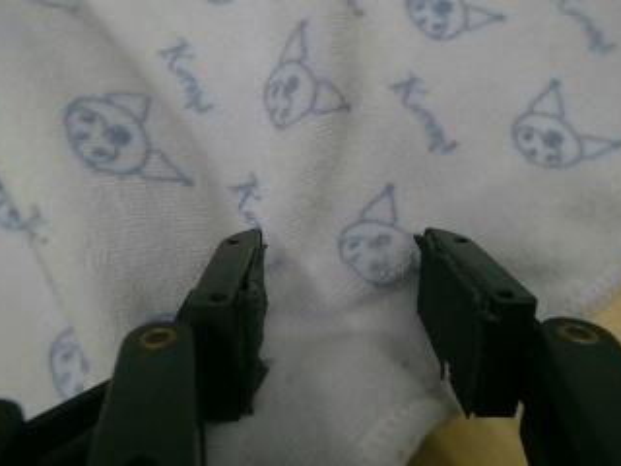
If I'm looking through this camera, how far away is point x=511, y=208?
About 0.121 m.

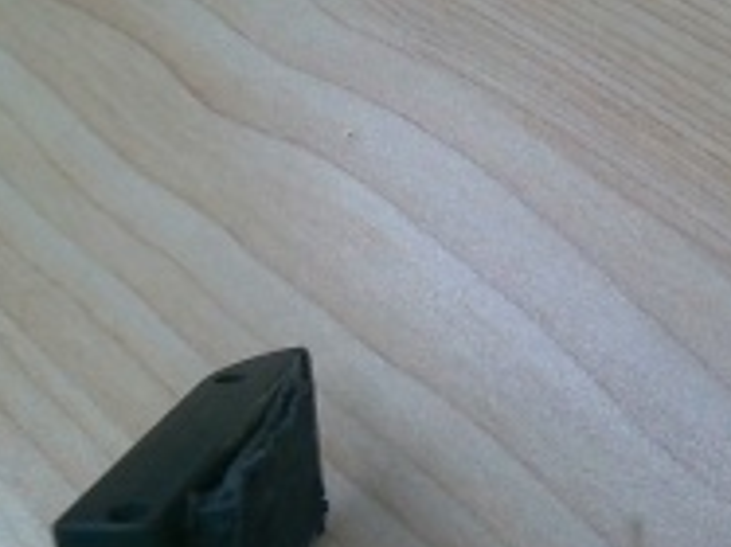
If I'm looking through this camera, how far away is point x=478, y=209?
About 0.128 m.

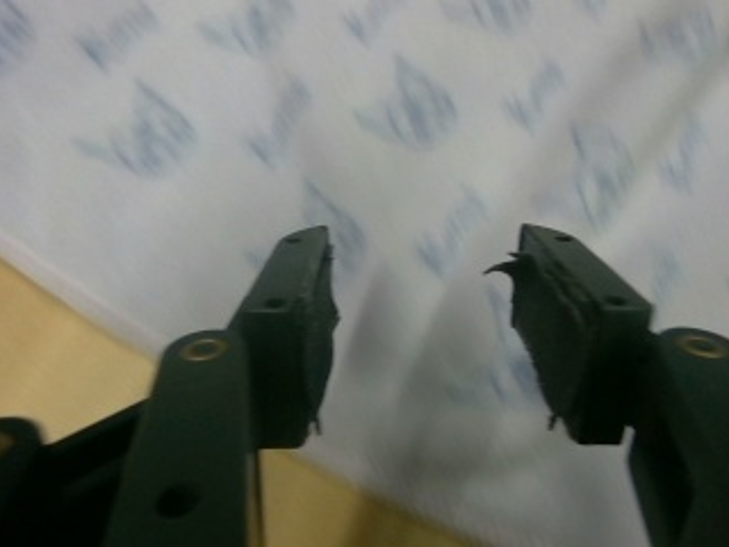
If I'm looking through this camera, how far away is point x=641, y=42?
About 0.187 m.

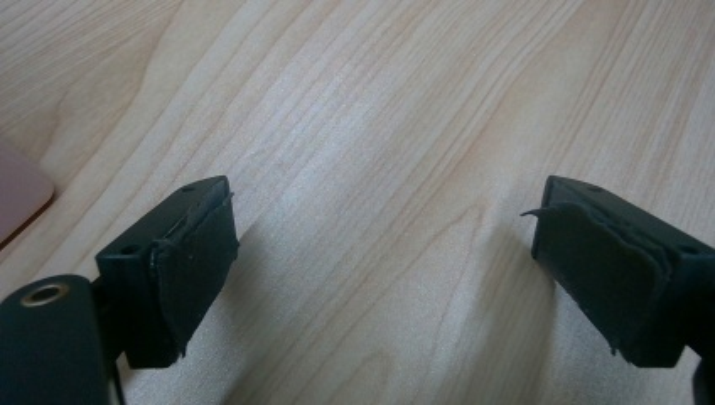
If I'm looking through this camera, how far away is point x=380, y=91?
About 0.123 m.

